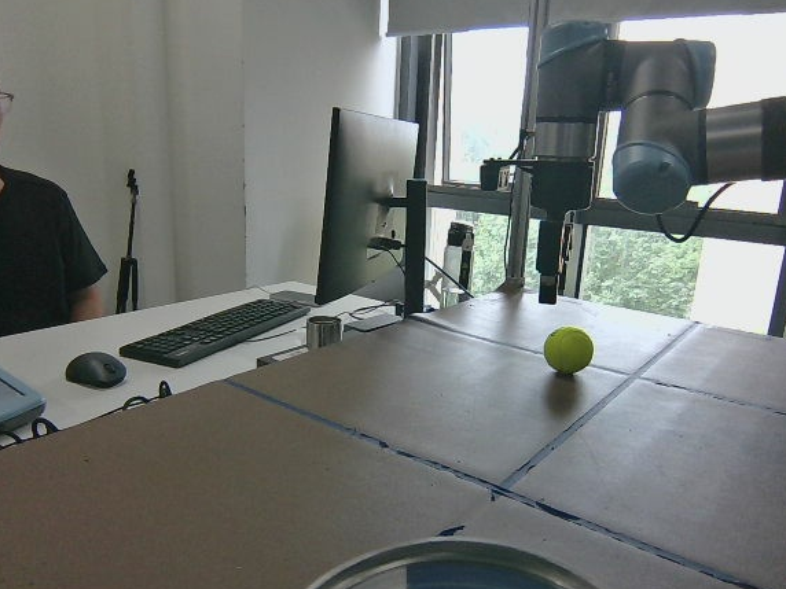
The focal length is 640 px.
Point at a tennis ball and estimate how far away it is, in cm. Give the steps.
Location: (566, 345)
Edges: (544, 350), (592, 350)
Size in the image = 592 - 544 = 48 px
True size: about 6.5 cm
Distance from the camera = focal length * true size / size in the image = 640 * 6.5 / 48 = 86.7 cm
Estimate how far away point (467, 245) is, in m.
1.413
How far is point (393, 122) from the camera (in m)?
1.241
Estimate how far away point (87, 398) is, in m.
0.978
